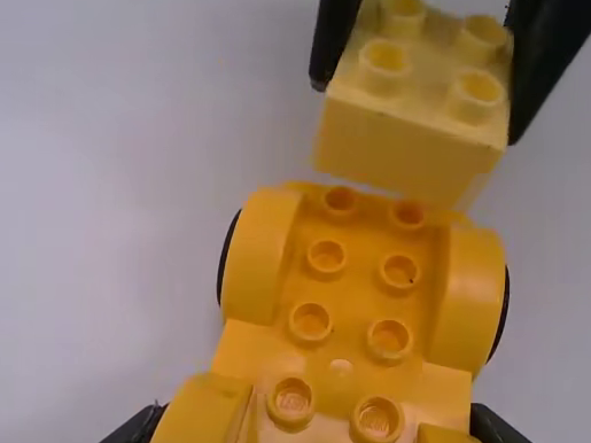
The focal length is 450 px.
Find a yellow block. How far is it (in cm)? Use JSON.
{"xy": [414, 126], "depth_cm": 7.4}
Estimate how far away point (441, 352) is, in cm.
8.5
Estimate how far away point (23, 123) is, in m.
0.140
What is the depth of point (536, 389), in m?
0.114
